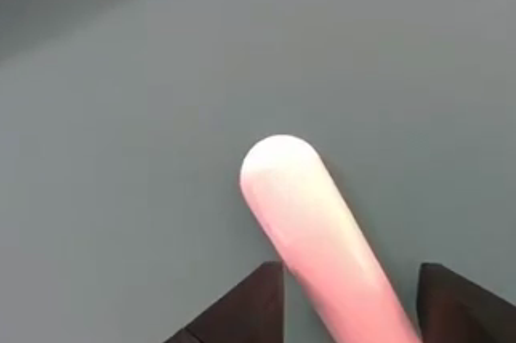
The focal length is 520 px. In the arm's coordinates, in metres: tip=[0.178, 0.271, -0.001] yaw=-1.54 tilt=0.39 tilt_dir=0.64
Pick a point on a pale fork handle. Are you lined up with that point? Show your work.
Pale fork handle: pixel (326, 262)
Where the gripper would land: (353, 284)
Gap right in the image: about -0.004 m
Gap up in the image: about 0.006 m
Image right, in the arm's axes = (cos(yaw), sin(yaw)) = (cos(-1.54), sin(-1.54)) = (0.031, -1.000)
Image up, in the arm's axes = (-sin(yaw), cos(yaw)) = (1.000, 0.031)
Move = gap right * image right + gap up * image up = -0.004 * (0.031, -1.000) + 0.006 * (1.000, 0.031) = (0.006, 0.004) m
Goal = tip + move = (0.178, 0.271) + (0.006, 0.004) = (0.184, 0.275) m
Distance to move = sqrt(0.006^2 + 0.004^2) = 0.007 m
Lined up (within 0.02 m)? 0.007 < 0.02, so yes
